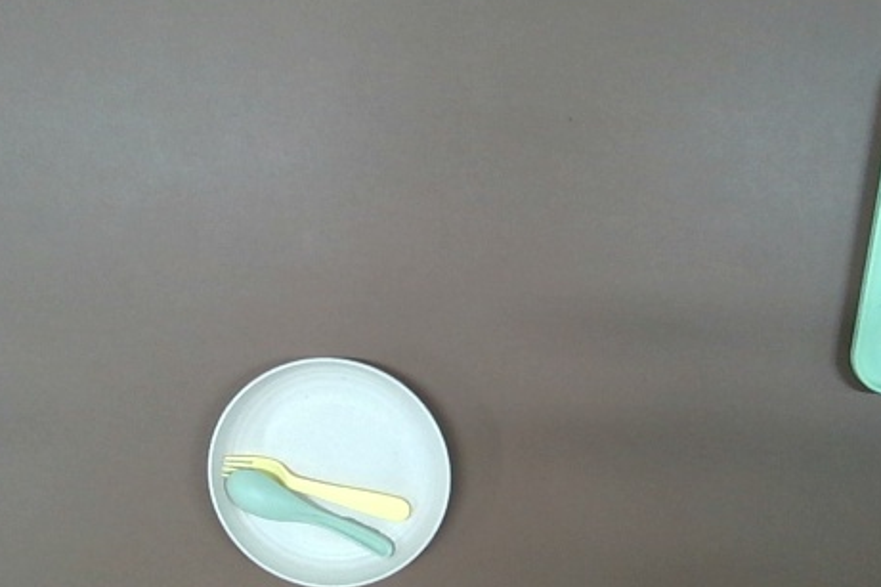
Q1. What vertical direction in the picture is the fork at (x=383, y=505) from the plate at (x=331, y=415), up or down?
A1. down

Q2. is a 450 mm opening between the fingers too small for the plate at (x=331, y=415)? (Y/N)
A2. N.

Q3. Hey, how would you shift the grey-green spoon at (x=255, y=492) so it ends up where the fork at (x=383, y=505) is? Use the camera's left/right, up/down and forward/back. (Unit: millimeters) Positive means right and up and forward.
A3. (106, -14, 16)

